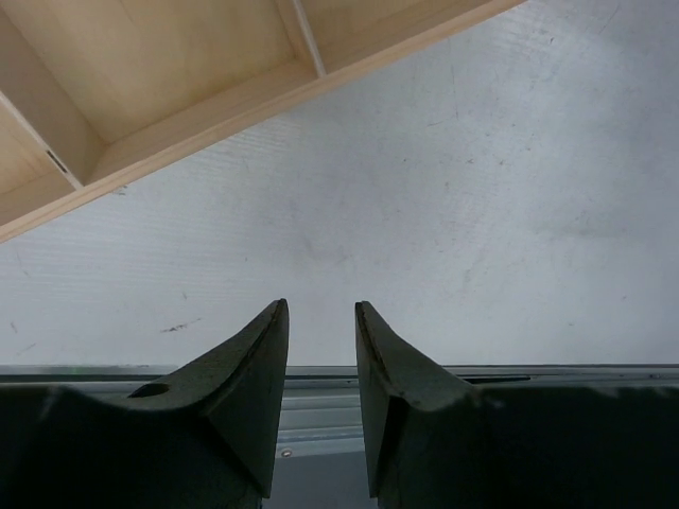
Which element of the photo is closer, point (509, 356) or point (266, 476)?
point (266, 476)

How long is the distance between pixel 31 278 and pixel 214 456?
23.9cm

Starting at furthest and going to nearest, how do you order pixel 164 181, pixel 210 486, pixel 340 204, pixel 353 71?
pixel 340 204 → pixel 164 181 → pixel 353 71 → pixel 210 486

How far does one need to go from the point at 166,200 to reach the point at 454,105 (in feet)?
0.571

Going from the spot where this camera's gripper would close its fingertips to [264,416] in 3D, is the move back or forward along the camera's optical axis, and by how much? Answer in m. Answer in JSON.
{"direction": "back", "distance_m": 0.053}

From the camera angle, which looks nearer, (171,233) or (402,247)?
(171,233)

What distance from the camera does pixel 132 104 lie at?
0.636ft

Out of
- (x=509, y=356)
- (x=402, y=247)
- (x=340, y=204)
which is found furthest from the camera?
(x=509, y=356)

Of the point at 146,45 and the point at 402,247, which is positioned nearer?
the point at 146,45

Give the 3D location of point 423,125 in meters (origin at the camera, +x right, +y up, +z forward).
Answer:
(0.051, 0.079, 0.245)

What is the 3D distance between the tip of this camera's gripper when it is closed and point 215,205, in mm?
123

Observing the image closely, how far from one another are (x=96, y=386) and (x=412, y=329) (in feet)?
0.795

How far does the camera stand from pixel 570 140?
0.910 feet

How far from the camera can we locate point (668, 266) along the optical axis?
15.32 inches

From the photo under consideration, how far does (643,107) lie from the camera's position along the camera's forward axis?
0.909ft

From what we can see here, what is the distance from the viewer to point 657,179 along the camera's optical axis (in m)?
0.319

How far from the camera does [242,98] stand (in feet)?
0.597

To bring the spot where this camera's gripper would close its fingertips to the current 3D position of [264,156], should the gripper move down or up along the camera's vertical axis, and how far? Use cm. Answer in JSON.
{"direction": "up", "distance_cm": 7.4}

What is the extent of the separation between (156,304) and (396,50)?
209 mm

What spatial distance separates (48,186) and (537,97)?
0.882 ft

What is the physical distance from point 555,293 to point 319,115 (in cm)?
27.0

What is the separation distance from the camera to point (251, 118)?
0.167m

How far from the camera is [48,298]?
0.249 m

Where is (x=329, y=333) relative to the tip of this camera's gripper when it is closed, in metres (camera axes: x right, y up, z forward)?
(-0.001, -0.041, 0.177)

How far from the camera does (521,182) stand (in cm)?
28.8

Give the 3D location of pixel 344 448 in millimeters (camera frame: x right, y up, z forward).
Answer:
(7, -193, 425)

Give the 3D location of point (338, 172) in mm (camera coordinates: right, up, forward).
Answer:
(1, 52, 249)
